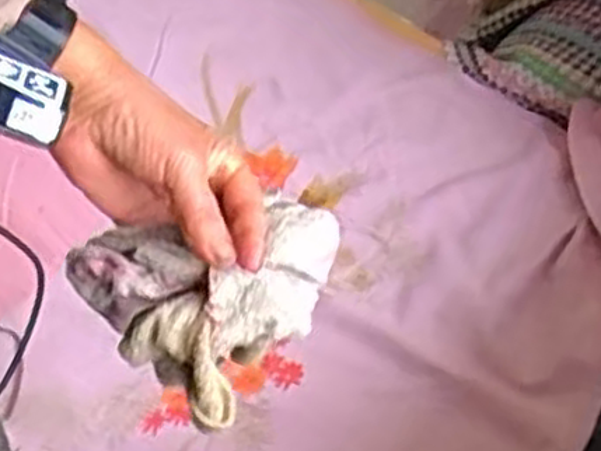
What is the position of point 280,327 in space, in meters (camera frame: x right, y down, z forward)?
(-0.010, 0.051, 0.482)

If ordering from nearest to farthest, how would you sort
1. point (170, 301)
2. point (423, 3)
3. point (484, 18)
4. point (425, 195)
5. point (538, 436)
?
point (170, 301)
point (538, 436)
point (425, 195)
point (484, 18)
point (423, 3)

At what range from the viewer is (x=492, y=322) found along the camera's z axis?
0.820m

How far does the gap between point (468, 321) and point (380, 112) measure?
9.19 inches

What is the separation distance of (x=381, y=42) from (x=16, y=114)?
64.9cm

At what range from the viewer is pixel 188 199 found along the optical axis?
1.514ft

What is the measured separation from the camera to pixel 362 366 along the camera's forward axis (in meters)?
0.812

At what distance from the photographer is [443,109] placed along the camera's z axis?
3.072 ft

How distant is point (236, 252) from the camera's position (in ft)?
1.527

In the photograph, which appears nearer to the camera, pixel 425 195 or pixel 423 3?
pixel 425 195

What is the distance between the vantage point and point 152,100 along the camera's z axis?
18.61 inches

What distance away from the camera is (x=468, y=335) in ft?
2.686

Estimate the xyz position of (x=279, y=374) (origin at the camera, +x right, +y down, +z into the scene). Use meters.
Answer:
(-0.018, 0.126, 0.806)

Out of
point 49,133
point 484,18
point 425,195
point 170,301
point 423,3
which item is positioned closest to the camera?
point 49,133

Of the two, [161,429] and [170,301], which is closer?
[170,301]

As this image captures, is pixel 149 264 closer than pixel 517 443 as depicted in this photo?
Yes

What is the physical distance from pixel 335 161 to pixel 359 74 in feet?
0.388

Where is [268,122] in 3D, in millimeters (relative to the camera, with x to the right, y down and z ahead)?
(-31, -98, 903)

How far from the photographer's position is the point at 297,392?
80.1cm

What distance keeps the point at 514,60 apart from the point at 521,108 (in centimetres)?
4.7

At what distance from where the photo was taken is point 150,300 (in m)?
0.489

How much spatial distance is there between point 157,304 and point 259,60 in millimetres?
533

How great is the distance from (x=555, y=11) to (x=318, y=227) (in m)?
0.555
